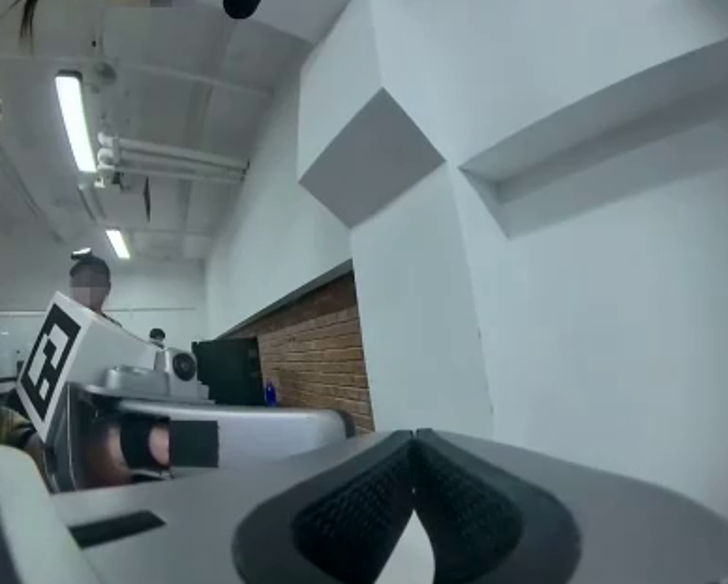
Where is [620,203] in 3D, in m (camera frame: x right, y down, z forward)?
(0.475, -0.170, 0.392)

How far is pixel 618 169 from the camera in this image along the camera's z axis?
15.22 inches

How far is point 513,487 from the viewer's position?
0.061 metres

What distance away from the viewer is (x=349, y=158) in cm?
62.5

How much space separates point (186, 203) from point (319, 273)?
2.577m

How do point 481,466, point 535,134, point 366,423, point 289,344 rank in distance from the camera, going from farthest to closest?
point 289,344
point 366,423
point 535,134
point 481,466

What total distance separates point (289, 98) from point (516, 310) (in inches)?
64.46

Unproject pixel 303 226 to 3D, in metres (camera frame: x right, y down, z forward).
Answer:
(-0.269, -0.285, 1.228)

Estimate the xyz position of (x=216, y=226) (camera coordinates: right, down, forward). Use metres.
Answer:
(-1.755, -0.766, 3.216)

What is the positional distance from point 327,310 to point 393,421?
2.372 feet

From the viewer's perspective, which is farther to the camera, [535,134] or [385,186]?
[385,186]

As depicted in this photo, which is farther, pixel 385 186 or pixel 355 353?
pixel 355 353

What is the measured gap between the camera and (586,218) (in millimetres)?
449

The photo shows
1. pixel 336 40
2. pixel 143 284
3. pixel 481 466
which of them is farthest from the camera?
pixel 143 284

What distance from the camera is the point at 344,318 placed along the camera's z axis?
1.193 meters

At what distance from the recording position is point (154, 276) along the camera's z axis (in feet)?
12.832

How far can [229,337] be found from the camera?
9.676 feet

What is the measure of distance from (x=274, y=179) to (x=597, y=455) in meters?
1.793

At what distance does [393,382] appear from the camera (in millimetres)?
656

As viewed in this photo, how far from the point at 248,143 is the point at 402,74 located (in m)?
1.966

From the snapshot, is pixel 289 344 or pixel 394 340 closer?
pixel 394 340

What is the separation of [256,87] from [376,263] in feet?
5.461

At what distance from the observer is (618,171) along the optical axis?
0.387m
